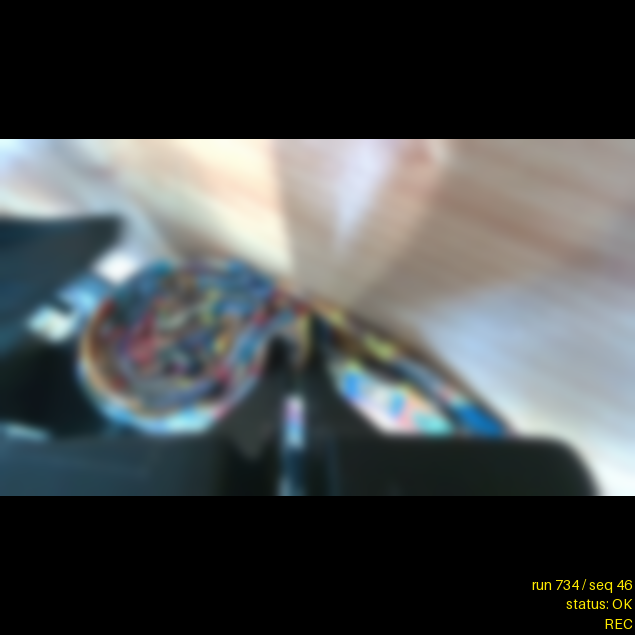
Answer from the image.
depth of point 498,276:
72 mm
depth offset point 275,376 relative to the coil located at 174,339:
-22 mm
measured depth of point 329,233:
89 mm
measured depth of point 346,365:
134 mm
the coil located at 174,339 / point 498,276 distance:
101 mm
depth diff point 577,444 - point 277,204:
26 mm
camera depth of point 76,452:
33 mm
